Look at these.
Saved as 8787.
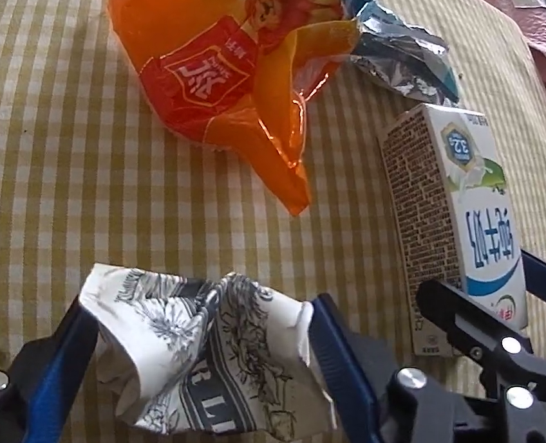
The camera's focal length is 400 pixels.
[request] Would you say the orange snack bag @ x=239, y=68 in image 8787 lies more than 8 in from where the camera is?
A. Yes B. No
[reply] B
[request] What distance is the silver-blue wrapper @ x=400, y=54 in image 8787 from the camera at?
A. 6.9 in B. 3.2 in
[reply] A
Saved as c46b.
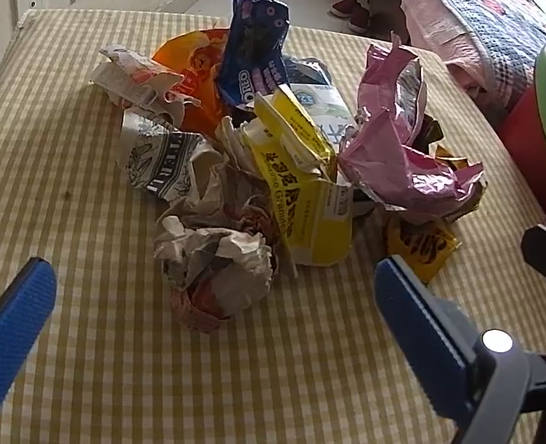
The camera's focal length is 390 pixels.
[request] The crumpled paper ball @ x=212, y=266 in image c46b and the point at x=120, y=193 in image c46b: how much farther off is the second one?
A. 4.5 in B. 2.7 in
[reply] B
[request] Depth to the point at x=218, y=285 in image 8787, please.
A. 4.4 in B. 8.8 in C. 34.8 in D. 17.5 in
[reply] A
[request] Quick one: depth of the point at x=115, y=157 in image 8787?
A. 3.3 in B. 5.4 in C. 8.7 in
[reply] B
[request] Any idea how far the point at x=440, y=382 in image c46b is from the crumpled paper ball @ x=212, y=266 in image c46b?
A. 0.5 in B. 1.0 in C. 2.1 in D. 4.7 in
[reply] D
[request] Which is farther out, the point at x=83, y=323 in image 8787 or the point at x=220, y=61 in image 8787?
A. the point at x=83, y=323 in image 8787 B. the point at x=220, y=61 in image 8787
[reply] B
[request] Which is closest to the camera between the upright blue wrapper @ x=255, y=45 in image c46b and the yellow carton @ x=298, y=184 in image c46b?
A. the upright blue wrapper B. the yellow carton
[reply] B
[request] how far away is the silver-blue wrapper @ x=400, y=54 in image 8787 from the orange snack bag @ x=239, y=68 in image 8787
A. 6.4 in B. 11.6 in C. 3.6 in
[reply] C
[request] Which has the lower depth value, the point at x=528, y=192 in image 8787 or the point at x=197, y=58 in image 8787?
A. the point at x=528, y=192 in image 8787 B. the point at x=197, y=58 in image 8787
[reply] B
